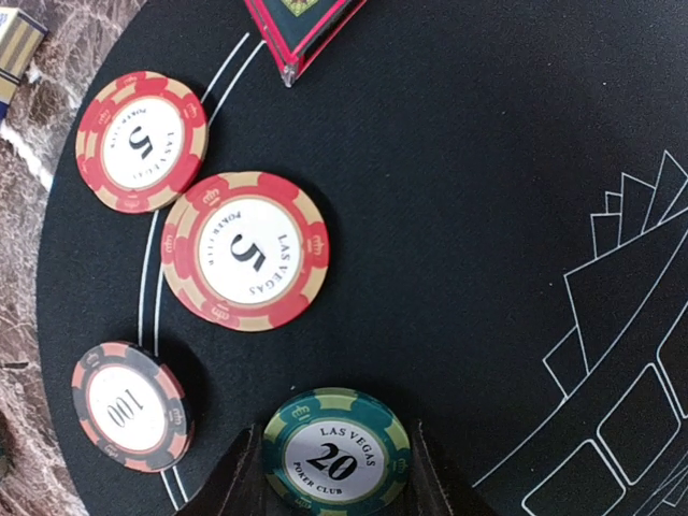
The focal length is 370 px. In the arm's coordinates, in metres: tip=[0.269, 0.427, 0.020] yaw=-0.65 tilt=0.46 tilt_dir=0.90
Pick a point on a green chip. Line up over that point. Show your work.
Green chip: at (338, 446)
Spot straight below the gripper: (335, 445)
Offset right in the picture ≈ 0.001 m
Offset up in the picture ≈ 0.004 m
Picture right, in the arm's axes = (cos(yaw), sin(yaw)) = (cos(-0.65), sin(-0.65)) = (0.796, -0.605)
Picture up, in the arm's axes = (-sin(yaw), cos(yaw)) = (0.605, 0.796)
Move = offset right · picture right + offset up · picture up = 0.001 · (0.796, -0.605) + 0.004 · (0.605, 0.796) = (0.003, 0.003) m
Goal = tip + move = (0.269, 0.427) + (0.003, 0.003) = (0.272, 0.430) m
Distance to move = √(0.003² + 0.003²) = 0.004 m
Lined up to begin with (within 0.02 m)? 0.004 < 0.02, so yes
